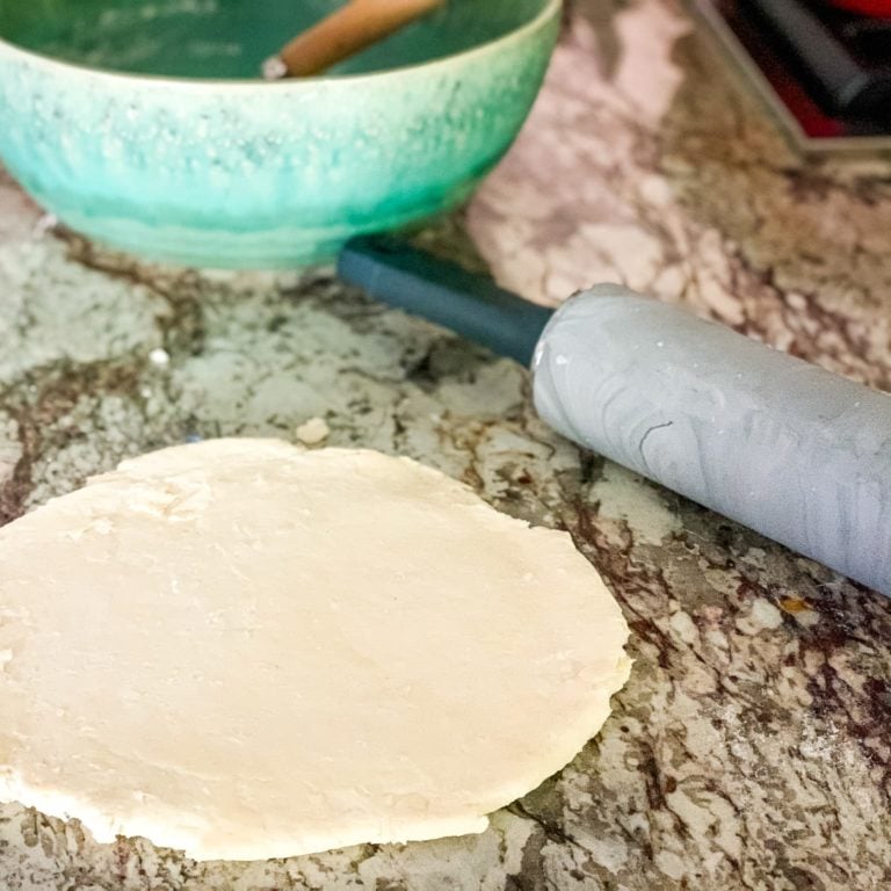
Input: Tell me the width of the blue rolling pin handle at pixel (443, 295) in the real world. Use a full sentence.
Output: The physical width of the blue rolling pin handle at pixel (443, 295) comes out to 0.9 inches.
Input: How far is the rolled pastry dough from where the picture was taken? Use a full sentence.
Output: From the lens, the rolled pastry dough is about 20.6 inches away.
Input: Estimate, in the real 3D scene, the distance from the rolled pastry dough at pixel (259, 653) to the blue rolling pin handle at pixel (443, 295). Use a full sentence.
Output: The distance of the rolled pastry dough at pixel (259, 653) from the blue rolling pin handle at pixel (443, 295) is about 7.2 inches.
